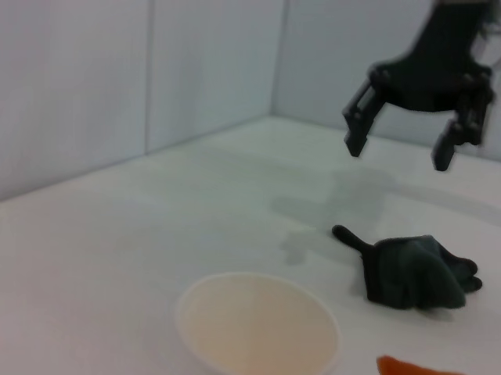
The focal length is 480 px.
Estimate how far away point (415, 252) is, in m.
0.380
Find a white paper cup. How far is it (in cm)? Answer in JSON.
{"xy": [258, 328], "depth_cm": 33.1}
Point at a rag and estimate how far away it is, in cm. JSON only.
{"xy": [411, 273], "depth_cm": 37.3}
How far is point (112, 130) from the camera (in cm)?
58.2
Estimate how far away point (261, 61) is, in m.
0.852
